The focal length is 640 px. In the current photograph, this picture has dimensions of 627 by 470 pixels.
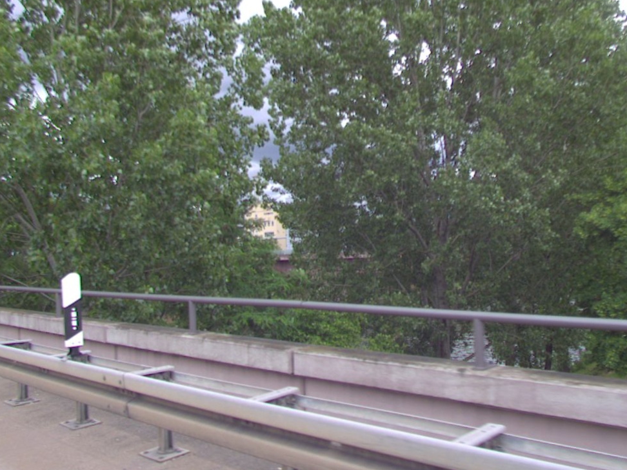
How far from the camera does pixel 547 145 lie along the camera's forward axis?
2206 centimetres

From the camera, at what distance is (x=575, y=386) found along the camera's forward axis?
155 ft

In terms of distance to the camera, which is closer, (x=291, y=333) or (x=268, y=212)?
(x=291, y=333)

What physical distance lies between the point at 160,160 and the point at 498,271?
63.1 ft

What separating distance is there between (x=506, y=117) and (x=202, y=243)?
545 inches

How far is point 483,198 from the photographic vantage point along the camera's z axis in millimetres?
21103

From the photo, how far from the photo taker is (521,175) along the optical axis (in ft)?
68.5

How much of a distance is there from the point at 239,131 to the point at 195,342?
18.0 feet

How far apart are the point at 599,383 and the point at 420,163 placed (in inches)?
1035

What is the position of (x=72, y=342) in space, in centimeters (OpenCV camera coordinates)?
(-293, 128, 791)

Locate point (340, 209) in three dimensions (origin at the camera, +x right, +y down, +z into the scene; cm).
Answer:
(104, -93, 2440)

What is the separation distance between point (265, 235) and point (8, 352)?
11.8 m

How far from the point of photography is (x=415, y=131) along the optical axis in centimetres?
2166

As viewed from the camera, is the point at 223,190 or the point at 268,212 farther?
the point at 268,212

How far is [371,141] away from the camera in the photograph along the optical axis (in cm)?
2263

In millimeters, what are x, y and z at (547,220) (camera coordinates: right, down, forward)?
(8842, -515, 24005)

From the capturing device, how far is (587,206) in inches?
851

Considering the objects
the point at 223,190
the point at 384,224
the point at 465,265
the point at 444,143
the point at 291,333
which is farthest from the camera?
the point at 384,224

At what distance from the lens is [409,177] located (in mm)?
23960

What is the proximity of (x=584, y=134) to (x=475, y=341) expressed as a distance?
9145 millimetres

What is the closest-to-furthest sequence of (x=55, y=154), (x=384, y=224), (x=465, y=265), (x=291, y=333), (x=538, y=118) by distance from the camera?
1. (x=55, y=154)
2. (x=291, y=333)
3. (x=538, y=118)
4. (x=465, y=265)
5. (x=384, y=224)

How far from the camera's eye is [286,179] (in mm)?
26172

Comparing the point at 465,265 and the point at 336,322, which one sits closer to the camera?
the point at 336,322
